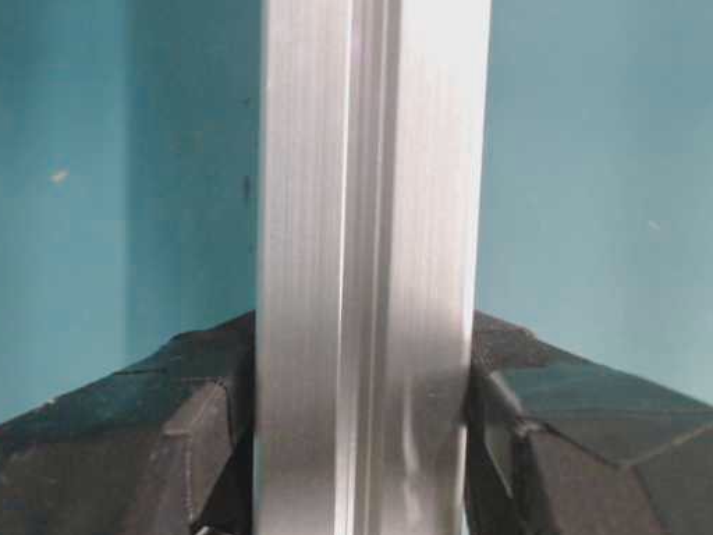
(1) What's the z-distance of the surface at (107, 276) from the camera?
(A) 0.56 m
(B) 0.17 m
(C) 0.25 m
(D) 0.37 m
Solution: C
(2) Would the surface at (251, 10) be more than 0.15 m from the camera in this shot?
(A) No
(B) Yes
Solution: B
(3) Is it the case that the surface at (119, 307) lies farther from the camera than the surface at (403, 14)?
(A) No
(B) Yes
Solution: B
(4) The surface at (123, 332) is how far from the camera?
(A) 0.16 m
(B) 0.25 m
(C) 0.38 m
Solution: B
